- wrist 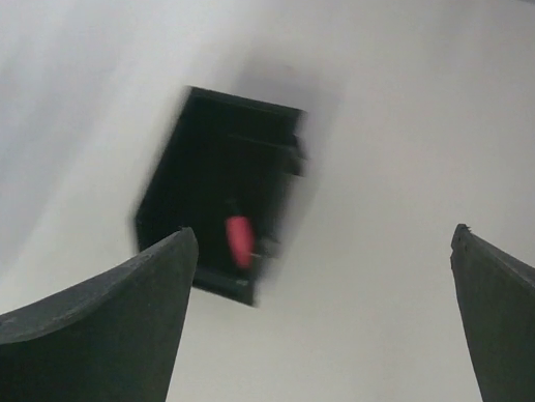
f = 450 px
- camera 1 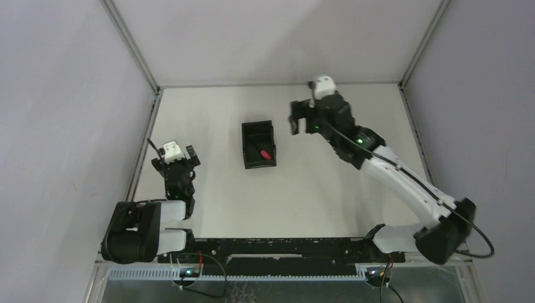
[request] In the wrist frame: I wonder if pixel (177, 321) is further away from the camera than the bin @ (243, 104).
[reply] No
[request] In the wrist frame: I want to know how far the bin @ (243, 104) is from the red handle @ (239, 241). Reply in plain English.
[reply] About 12.6cm apart.
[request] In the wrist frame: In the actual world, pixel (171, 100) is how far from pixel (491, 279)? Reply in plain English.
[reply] Somewhere around 46.6cm.
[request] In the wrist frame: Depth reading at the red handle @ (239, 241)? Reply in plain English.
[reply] It's 42.7cm away.
